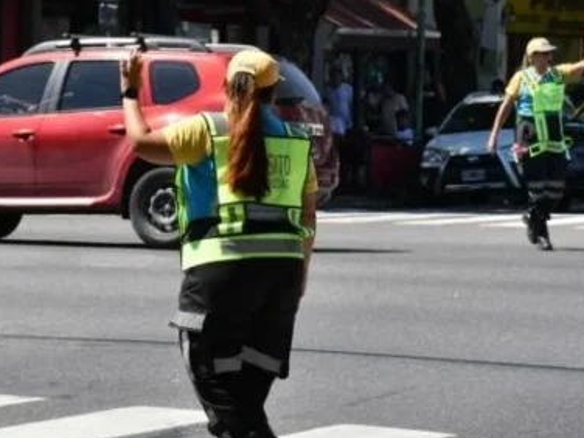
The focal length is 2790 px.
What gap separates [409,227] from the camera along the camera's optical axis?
2911 cm

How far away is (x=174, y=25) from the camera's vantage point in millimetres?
43389

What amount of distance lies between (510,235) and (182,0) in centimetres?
1690

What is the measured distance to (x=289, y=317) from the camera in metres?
10.6

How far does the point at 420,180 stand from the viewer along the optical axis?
37042mm

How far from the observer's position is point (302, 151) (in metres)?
10.8

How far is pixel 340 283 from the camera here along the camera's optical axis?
20453mm

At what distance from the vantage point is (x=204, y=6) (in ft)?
143

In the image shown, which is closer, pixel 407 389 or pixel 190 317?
pixel 190 317

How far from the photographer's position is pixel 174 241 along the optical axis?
23.6 meters

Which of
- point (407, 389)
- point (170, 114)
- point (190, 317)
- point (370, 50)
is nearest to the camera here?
point (190, 317)

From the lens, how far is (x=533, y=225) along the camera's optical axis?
24348 millimetres

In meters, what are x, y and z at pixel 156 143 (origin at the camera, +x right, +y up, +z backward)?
(-0.52, 0.29, -10.67)

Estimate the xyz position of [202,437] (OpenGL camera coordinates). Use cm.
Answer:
(-40, -97, -1238)

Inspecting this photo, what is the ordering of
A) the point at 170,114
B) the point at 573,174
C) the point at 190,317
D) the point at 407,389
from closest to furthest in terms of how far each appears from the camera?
1. the point at 190,317
2. the point at 407,389
3. the point at 170,114
4. the point at 573,174

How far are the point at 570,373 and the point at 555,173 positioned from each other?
9.19 m

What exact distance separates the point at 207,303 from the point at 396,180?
27896 mm

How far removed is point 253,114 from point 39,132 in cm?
1369

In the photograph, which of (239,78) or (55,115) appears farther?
(55,115)

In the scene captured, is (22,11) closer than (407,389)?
No

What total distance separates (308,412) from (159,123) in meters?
10.1

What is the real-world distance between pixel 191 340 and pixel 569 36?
151 feet

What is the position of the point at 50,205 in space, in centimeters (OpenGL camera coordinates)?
(-208, 11, -2404)
